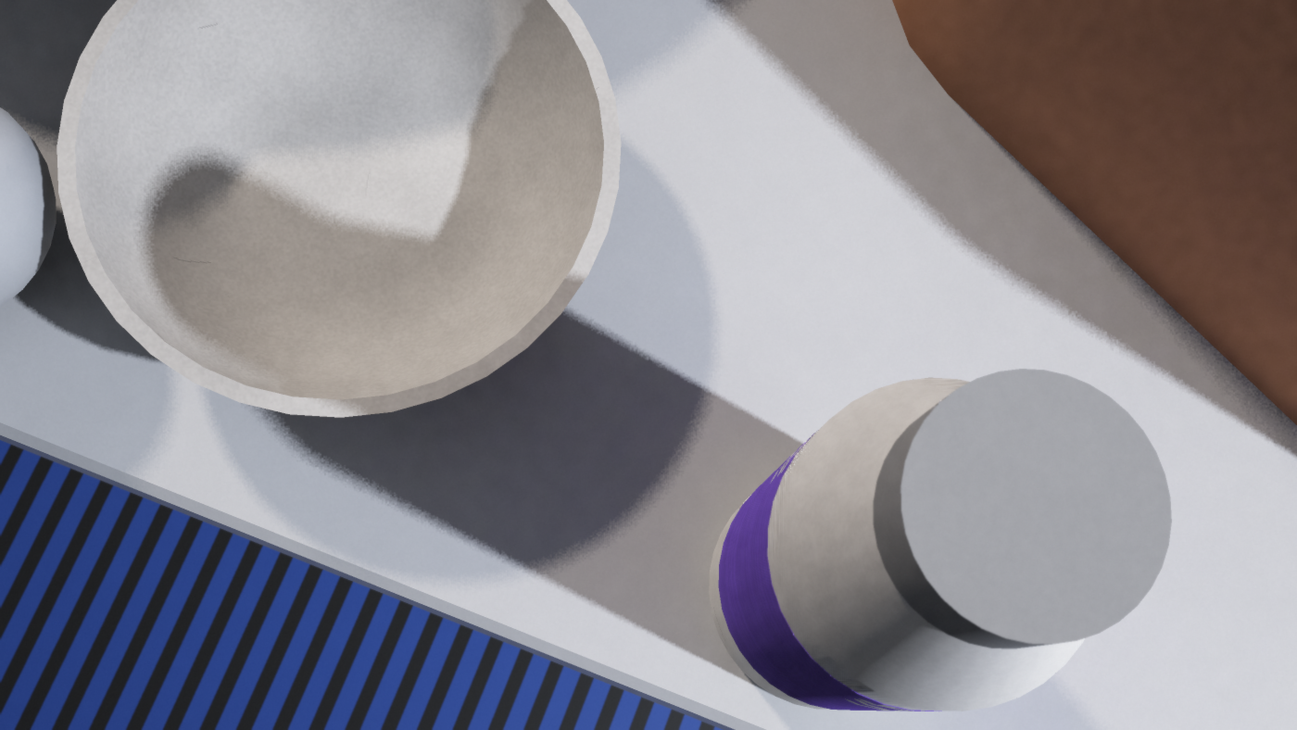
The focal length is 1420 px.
Q1. Distance of the bowl at [338, 189] from the lens? Answer in a sentence.
A1. The estimated depth of the bowl at [338, 189] from the camera is 271 millimeters.

Q2. How distant is the bowl at [338, 189] from the spot at pixel [903, 413]? Answer in a sentence.
A2. Between the spot at pixel [903, 413] and the bowl at [338, 189], the distance is 136 millimeters.

Q3. What's the camera depth reading for the bottle at [942, 545]? Answer in a sentence.
A3. In this image, the depth of the bottle at [942, 545] is roughly 152 millimeters.

Q4. I want to know how far the spot at pixel [982, 542] is from the camera. Answer in a sentence.
A4. Along the camera's viewing axis, the spot at pixel [982, 542] is 153 millimeters out.

Q5. What is the depth value of the spot at pixel [903, 413]? Answer in a sentence.
A5. The spot at pixel [903, 413] has a depth from the camera of 177 millimeters.

Q6. Tell me the distance from the viewpoint to the spot at pixel [1157, 678]. Answer in a sentence.
A6. Measured from the camera, the spot at pixel [1157, 678] is 266 millimeters away.

